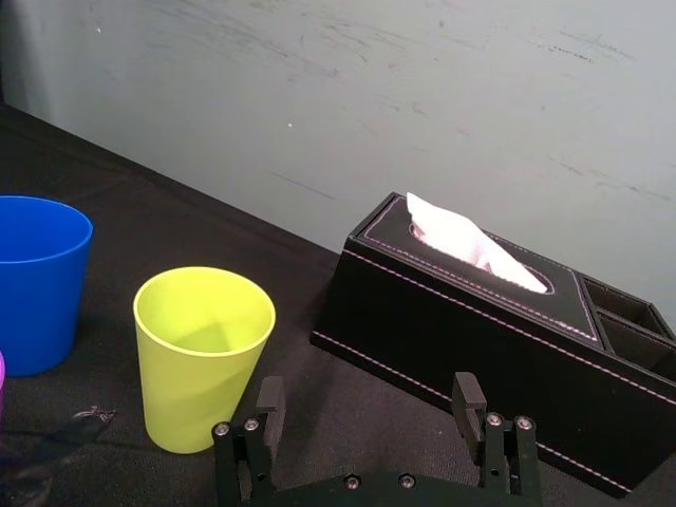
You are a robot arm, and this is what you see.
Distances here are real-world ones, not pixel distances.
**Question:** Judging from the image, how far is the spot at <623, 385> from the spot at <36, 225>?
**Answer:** 348 millimeters

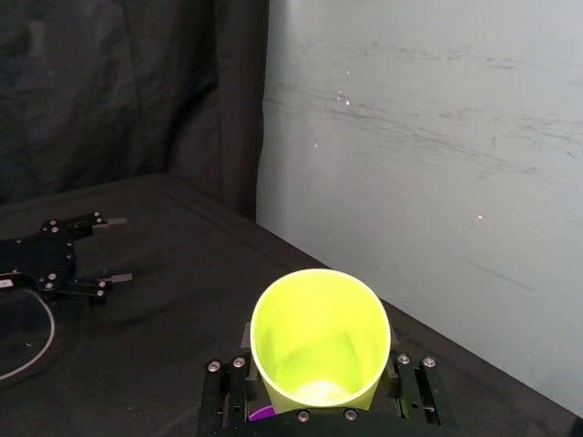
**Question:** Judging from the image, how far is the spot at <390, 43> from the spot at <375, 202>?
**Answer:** 305 millimeters

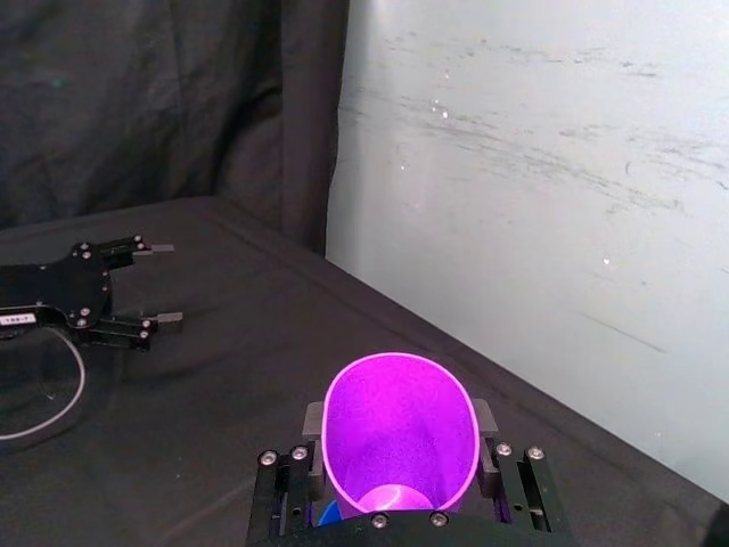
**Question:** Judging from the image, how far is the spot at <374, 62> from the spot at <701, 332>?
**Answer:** 678 millimeters

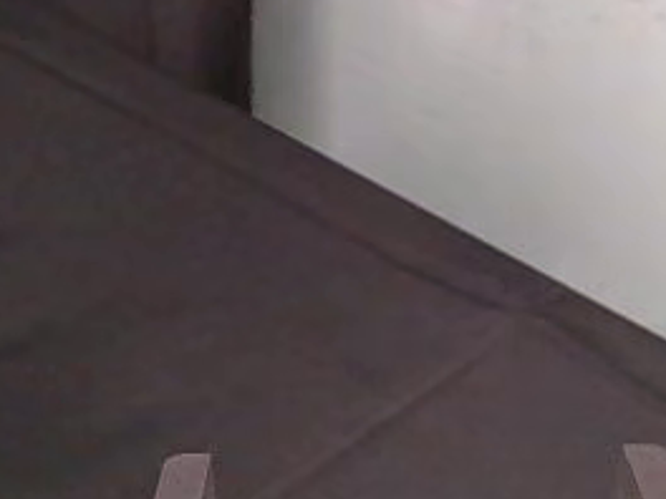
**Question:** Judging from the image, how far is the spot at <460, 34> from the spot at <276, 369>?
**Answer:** 483 millimeters

